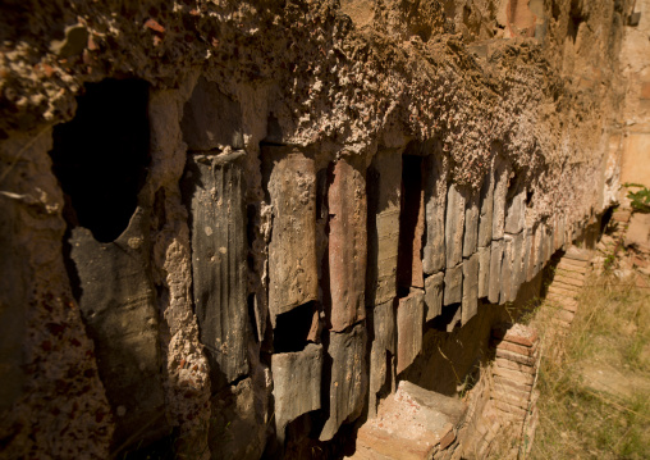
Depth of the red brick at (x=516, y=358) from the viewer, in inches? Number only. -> 103.1
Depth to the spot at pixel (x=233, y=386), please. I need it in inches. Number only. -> 37.4
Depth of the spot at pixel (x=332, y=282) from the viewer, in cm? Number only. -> 114.4
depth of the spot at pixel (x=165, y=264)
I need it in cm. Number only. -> 83.1
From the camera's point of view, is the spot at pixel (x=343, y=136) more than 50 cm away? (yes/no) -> Yes.
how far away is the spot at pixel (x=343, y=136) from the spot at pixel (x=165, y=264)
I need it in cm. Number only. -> 44.8
